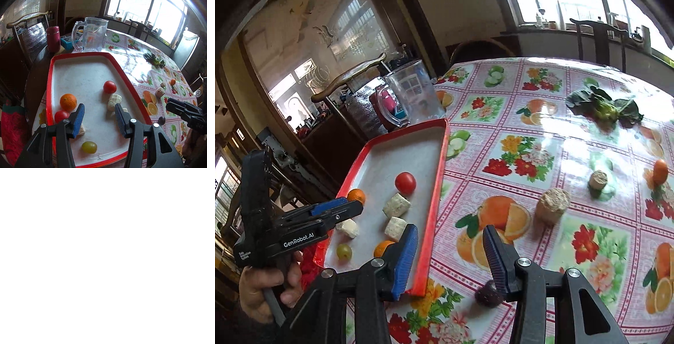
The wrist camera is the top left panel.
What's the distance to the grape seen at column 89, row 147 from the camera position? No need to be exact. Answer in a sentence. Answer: From the lens, the grape seen at column 89, row 147 is about 10 cm away.
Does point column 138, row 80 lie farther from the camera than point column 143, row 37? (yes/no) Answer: no
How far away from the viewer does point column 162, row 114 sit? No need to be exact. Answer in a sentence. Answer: Measured from the camera, point column 162, row 114 is 19 cm away.
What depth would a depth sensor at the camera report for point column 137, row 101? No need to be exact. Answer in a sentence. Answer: Relative to the camera, point column 137, row 101 sits at a depth of 19 cm.
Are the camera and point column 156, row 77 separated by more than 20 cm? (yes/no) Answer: yes
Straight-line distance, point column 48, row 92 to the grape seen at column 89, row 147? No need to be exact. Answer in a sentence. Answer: The distance from point column 48, row 92 to the grape seen at column 89, row 147 is 14 cm.
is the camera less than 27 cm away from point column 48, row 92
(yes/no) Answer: yes
